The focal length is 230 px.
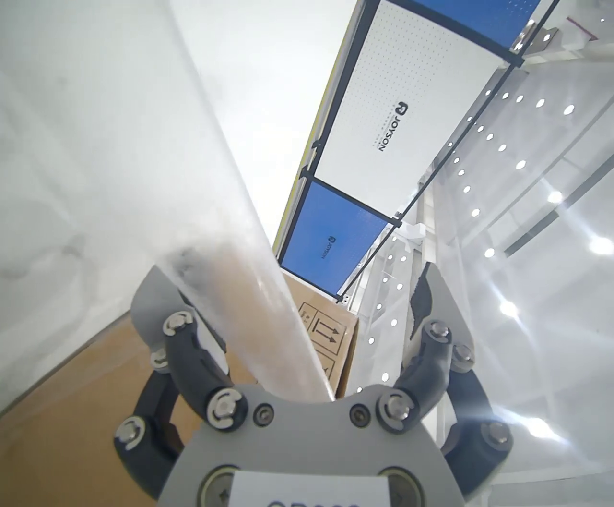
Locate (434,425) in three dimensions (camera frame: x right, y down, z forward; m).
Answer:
(3.533, 5.035, 6.410)

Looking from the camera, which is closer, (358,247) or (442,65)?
(442,65)

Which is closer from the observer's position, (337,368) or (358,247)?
(337,368)

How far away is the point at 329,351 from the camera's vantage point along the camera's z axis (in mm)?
198

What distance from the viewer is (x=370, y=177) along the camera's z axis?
2239 mm

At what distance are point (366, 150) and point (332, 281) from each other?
1.78 meters

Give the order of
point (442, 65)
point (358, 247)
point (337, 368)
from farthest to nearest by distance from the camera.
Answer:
point (358, 247)
point (442, 65)
point (337, 368)

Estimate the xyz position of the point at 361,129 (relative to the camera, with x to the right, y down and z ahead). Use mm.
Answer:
(427, -1097, 2005)

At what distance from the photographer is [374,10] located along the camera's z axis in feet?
4.91

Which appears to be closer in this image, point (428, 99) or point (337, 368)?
point (337, 368)

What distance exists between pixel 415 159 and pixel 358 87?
762mm

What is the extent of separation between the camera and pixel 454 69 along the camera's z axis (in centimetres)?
153.0

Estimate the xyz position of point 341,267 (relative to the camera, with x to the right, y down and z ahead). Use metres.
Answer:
(0.378, 0.180, 3.035)

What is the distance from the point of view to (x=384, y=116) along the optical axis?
1.88 metres

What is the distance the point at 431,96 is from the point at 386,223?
118.1 cm

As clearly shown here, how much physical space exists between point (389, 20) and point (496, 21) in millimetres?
698

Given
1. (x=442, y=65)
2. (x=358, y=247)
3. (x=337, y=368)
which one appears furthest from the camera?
(x=358, y=247)

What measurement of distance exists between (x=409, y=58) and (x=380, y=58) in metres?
0.21

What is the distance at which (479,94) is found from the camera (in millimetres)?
1562

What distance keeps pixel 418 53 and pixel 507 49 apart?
0.58 m

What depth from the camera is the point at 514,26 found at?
1.26 m

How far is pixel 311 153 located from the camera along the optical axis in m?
2.31

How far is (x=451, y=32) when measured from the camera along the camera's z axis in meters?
1.41
